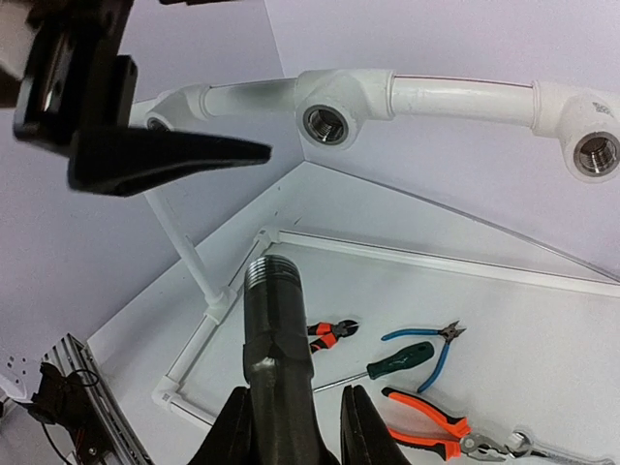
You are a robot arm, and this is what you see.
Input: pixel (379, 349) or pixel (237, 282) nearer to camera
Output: pixel (379, 349)
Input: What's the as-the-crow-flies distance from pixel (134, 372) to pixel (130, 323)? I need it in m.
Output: approximately 0.122m
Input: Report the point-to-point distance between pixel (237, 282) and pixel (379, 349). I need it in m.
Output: approximately 0.287m
